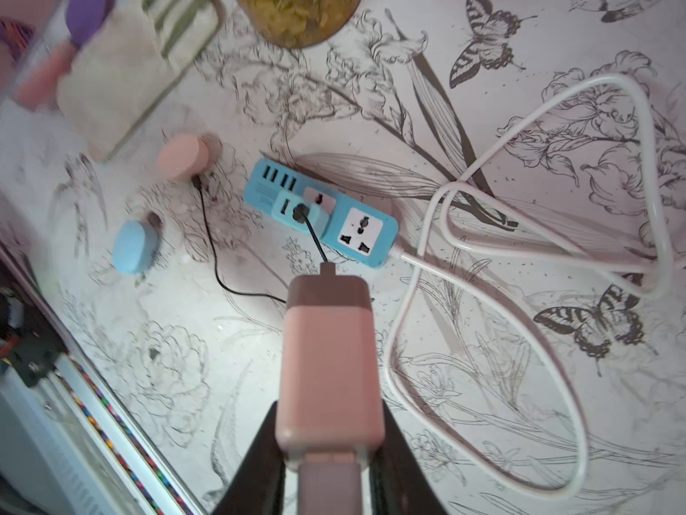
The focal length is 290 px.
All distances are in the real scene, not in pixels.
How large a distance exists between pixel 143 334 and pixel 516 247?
422 mm

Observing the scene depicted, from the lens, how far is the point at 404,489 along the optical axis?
0.208 ft

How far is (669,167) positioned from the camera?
0.265m

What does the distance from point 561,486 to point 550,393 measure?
73 mm

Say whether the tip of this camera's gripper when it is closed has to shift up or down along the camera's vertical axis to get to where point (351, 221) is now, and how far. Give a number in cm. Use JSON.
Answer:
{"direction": "up", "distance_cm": 8.1}

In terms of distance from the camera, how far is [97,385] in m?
0.350

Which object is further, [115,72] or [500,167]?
[115,72]

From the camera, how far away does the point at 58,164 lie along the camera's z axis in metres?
0.377

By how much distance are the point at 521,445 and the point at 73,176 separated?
597 millimetres

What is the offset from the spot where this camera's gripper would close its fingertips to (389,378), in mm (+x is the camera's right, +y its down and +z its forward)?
(50, 62, 196)

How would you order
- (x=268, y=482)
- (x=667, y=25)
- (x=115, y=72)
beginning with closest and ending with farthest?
(x=268, y=482)
(x=667, y=25)
(x=115, y=72)

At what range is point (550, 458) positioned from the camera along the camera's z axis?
269 mm

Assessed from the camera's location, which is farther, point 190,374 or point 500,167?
point 190,374

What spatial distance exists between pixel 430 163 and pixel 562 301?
167 mm

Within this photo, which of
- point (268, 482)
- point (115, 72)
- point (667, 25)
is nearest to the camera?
point (268, 482)

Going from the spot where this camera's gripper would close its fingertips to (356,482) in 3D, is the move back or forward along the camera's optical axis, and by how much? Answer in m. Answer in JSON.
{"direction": "back", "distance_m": 0.030}

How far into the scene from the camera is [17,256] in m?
0.382

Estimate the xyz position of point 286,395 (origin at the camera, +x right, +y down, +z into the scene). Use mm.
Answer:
(-14, 31, 70)

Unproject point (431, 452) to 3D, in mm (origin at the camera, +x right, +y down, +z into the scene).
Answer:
(83, 172, 284)

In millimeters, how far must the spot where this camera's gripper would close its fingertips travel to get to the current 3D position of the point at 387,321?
206

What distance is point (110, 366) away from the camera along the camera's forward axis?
348 mm

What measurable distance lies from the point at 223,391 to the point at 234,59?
14.27 inches

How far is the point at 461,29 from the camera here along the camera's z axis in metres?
0.296

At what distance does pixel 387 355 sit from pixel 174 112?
14.52 inches

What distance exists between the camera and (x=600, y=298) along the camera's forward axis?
0.268m

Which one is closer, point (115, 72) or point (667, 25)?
point (667, 25)

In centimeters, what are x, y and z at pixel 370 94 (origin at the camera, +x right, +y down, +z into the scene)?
(2.8, -16.2, 30.8)
